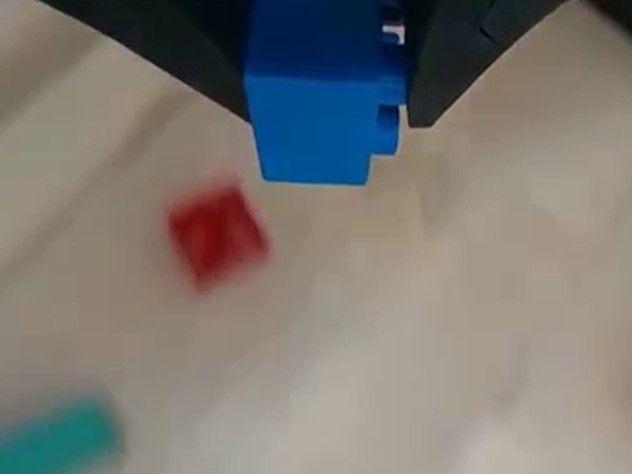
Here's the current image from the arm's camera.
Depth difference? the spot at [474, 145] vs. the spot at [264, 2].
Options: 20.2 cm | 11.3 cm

20.2 cm

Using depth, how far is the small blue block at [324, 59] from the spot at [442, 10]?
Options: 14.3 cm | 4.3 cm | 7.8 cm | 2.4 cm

2.4 cm

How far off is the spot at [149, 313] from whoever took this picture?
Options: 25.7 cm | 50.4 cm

25.7 cm

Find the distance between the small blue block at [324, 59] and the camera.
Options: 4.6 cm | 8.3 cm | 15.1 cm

8.3 cm

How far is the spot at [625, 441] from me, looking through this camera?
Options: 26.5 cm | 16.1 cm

26.5 cm

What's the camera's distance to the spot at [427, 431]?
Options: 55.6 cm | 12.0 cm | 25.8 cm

25.8 cm

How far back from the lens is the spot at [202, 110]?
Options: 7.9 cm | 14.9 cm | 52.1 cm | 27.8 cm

27.8 cm

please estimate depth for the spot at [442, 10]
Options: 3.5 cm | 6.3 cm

6.3 cm

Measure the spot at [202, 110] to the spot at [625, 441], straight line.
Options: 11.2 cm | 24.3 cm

24.3 cm

